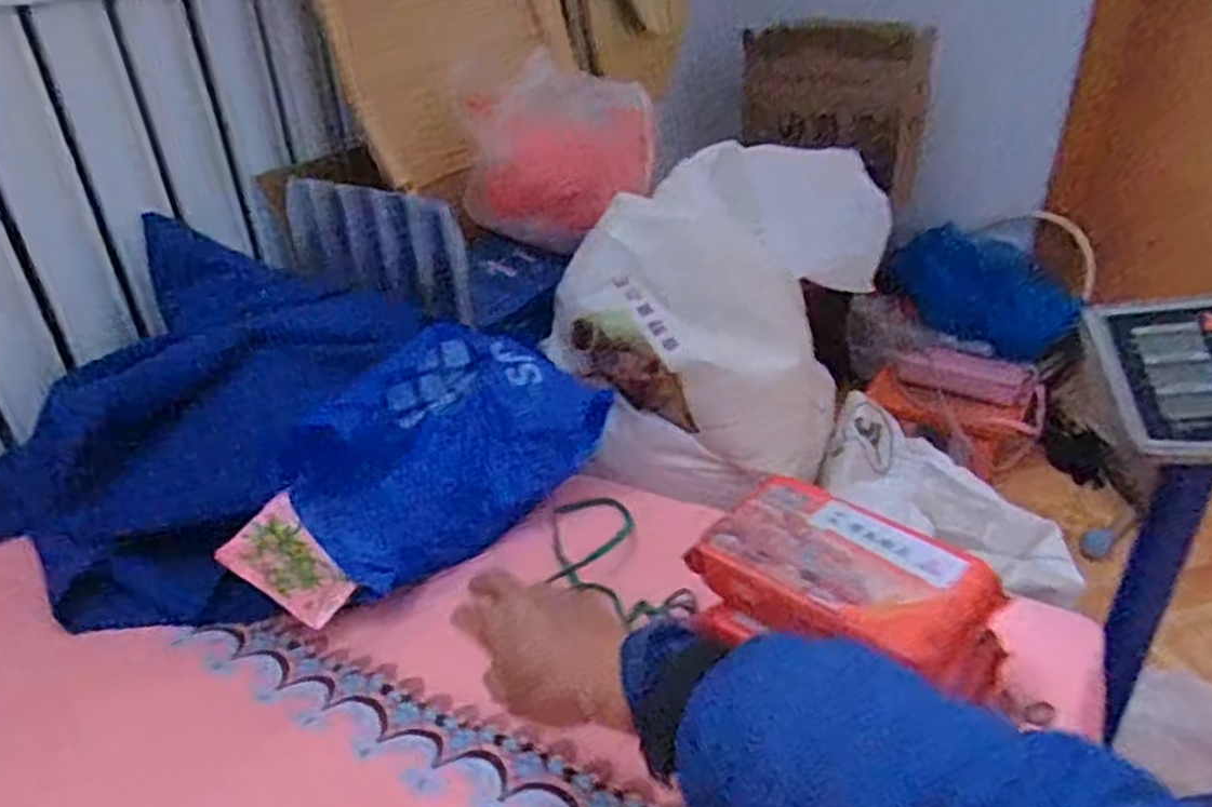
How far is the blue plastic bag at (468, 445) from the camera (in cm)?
80.9
